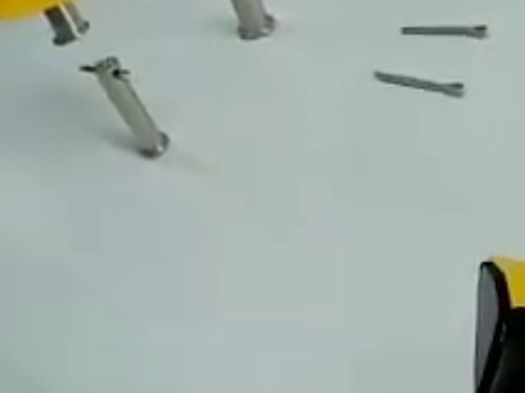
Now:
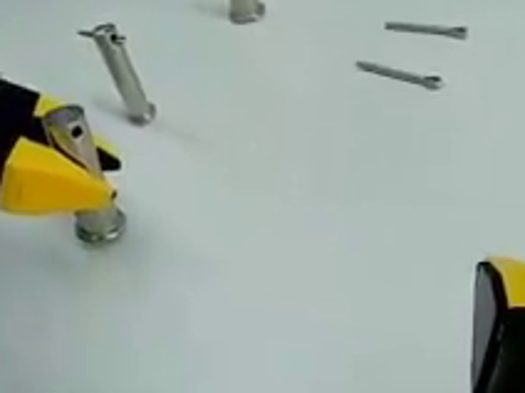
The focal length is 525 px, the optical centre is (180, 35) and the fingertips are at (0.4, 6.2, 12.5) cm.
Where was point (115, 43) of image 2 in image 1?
[118, 78]
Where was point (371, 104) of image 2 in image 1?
[388, 115]
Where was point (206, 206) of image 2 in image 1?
[221, 237]
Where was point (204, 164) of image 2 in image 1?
[218, 193]
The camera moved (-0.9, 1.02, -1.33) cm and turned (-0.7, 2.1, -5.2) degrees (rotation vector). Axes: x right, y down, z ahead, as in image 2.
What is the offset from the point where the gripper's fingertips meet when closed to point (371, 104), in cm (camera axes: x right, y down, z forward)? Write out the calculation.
In image 1: (388, 115)
Lens distortion: too large to triangulate
Estimated depth ~ 26.0 cm
Right of the camera ~ 10.0 cm
Down from the camera ~ 3.6 cm
Offset = (right, down, depth) - fingertips = (10.0, 3.6, 26.0) - (0.4, 6.2, 12.5) = (9.6, -2.6, 13.5) cm
If I closed now, would that point be between the fingertips? no
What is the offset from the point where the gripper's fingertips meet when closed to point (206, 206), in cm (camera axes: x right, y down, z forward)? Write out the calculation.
In image 1: (221, 237)
Lens distortion: too large to triangulate
Estimated depth ~ 23.7 cm
Right of the camera ~ 1.2 cm
Down from the camera ~ 8.0 cm
Offset = (right, down, depth) - fingertips = (1.2, 8.0, 23.7) - (0.4, 6.2, 12.5) = (0.8, 1.8, 11.2) cm
If I closed now, would that point be between the fingertips? no
